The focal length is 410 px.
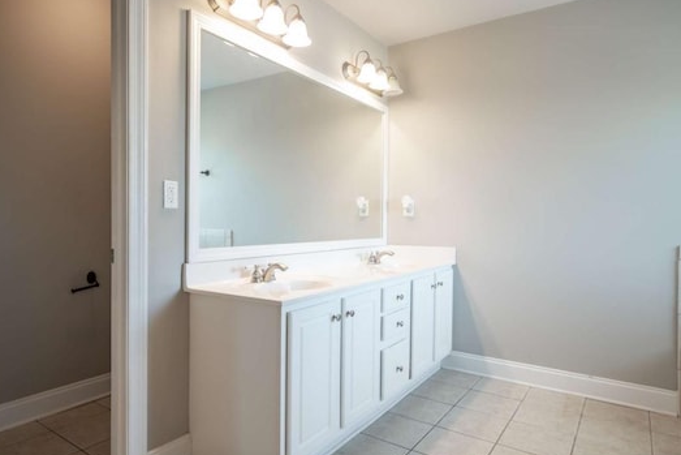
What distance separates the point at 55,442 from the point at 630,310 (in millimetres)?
3245

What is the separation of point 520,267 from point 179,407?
7.53 feet

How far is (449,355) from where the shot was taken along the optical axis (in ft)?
10.2

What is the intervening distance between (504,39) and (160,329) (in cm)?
284

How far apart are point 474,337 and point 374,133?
5.62 feet

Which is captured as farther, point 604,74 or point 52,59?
point 604,74

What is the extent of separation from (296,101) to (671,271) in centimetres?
240

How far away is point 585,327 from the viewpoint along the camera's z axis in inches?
106

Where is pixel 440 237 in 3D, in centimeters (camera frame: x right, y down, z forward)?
(75, 8, 315)

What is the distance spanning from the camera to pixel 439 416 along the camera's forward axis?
235 cm

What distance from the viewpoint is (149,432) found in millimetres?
1640

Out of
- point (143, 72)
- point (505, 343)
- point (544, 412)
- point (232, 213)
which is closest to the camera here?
point (143, 72)

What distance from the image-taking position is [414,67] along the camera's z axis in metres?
3.24

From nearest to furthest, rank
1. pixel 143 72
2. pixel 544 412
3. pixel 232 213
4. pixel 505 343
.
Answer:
pixel 143 72, pixel 232 213, pixel 544 412, pixel 505 343

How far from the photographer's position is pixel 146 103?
160 cm

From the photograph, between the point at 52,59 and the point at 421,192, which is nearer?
the point at 52,59

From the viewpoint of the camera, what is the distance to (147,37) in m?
1.60

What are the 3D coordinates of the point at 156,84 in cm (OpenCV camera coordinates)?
(-76, -59, 166)

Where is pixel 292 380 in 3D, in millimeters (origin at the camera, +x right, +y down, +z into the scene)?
(-187, 584, 1557)

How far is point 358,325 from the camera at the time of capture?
6.44ft

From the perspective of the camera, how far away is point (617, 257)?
102 inches

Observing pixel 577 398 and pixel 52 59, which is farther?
pixel 577 398

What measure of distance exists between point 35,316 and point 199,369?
1.16m
